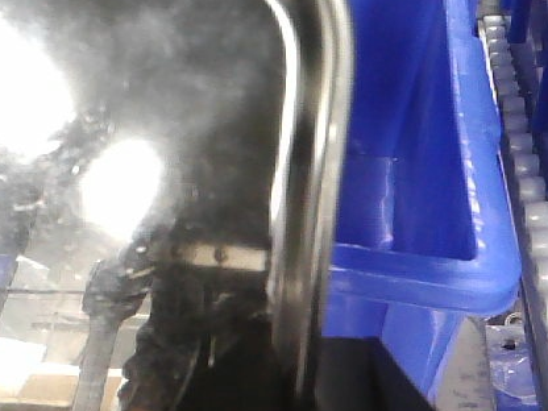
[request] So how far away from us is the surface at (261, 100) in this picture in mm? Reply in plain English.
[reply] It's roughly 134 mm from the lens.
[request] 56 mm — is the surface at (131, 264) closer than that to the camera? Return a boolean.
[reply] False
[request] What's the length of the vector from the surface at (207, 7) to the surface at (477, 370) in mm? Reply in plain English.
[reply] Estimated: 396 mm.
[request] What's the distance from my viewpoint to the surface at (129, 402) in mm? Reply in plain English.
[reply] About 136 mm from the camera.
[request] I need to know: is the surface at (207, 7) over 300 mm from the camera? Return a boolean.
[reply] False
